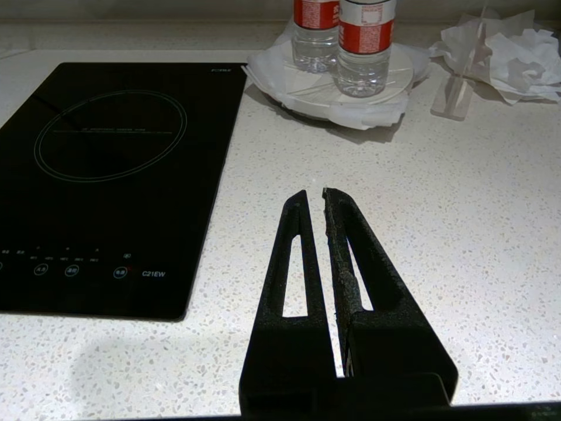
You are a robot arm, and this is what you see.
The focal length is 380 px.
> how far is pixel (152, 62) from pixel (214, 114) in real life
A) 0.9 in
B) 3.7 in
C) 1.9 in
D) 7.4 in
D
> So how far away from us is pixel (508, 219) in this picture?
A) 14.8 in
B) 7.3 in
A
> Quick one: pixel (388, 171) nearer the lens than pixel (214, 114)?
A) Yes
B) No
A
